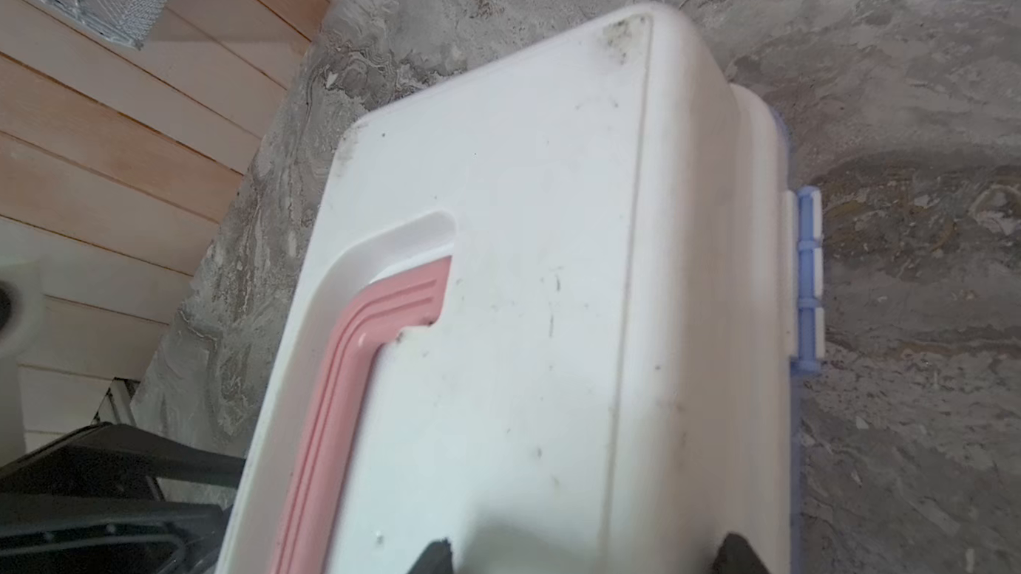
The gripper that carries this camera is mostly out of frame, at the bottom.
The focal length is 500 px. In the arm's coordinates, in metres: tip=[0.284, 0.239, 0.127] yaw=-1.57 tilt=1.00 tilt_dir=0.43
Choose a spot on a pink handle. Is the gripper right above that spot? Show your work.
Pink handle: at (398, 302)
Where the gripper would land: (567, 569)
Offset right in the image: about -0.051 m
Offset up in the image: about 0.061 m
Image right, in the arm's axes = (cos(yaw), sin(yaw)) = (cos(-1.57), sin(-1.57)) = (0.001, -1.000)
Image up, in the arm's axes = (-sin(yaw), cos(yaw)) = (1.000, 0.001)
Move = offset right * image right + offset up * image up = -0.051 * (0.001, -1.000) + 0.061 * (1.000, 0.001) = (0.061, 0.051) m
Target = tip + move = (0.284, 0.239) + (0.061, 0.051) = (0.345, 0.290) m
Length of the move = sqrt(0.061^2 + 0.051^2) = 0.080 m
Lined up (within 0.02 m)? 0.080 >= 0.02, so no
